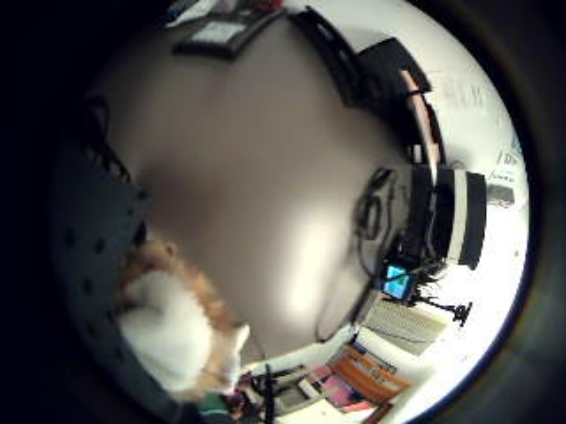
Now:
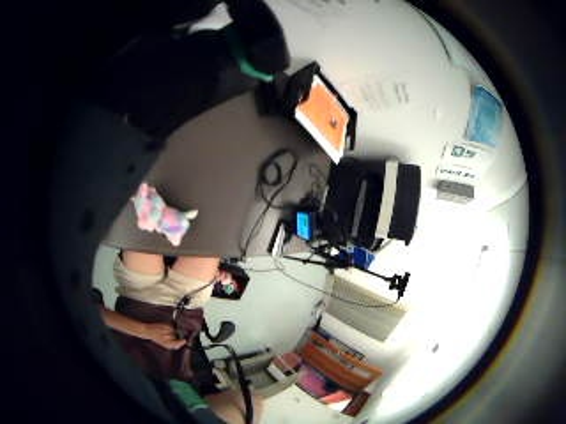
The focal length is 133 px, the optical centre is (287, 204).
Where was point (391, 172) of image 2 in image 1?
[460, 183]
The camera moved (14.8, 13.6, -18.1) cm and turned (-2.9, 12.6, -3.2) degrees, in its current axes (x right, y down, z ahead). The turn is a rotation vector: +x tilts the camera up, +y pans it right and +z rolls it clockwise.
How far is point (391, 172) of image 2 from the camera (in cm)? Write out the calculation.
Same point in image 1: (460, 183)
Lens distortion: too large to triangulate
Estimated depth ≈ 75.2 cm
